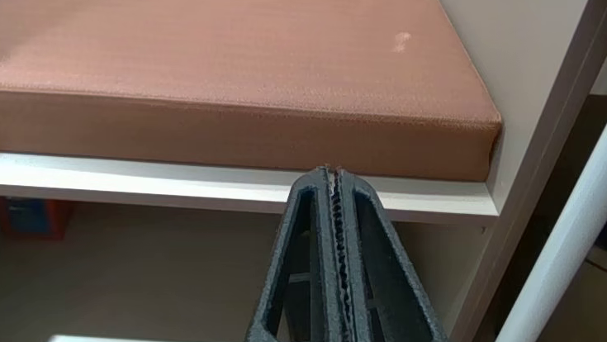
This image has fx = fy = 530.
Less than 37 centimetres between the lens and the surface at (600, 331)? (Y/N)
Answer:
N
